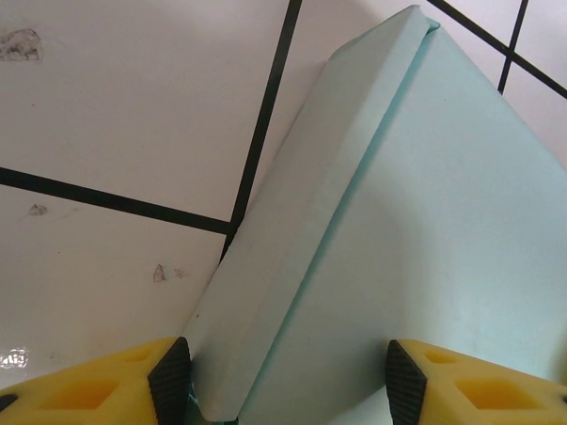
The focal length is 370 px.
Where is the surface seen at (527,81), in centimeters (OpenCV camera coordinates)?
(10.9, -5.9, 16.7)

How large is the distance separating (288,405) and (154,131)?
0.08m

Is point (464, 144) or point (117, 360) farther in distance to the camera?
point (464, 144)

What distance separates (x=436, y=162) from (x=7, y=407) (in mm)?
102

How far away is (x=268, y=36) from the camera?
113 mm

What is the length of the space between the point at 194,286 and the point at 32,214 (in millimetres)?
46

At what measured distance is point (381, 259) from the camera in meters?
0.09

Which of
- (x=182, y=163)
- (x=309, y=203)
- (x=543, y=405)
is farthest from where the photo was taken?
(x=182, y=163)

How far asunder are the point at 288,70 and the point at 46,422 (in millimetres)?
105

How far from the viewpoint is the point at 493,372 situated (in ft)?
0.23

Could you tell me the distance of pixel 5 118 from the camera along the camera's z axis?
0.287ft

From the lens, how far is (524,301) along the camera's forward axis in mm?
119

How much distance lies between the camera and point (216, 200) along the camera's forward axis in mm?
112

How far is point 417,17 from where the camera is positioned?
87 millimetres

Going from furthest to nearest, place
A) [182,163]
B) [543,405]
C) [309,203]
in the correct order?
[182,163]
[309,203]
[543,405]

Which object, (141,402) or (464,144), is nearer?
(141,402)

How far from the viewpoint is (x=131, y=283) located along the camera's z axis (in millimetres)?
104

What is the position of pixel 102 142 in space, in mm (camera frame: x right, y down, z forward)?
(-47, -18, 97)

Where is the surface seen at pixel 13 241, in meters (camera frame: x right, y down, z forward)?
(-0.067, 0.007, 0.091)

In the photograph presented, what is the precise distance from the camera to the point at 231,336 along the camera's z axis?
0.08 metres

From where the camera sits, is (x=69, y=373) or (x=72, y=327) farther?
(x=72, y=327)

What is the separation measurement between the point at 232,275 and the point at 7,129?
6.4 centimetres
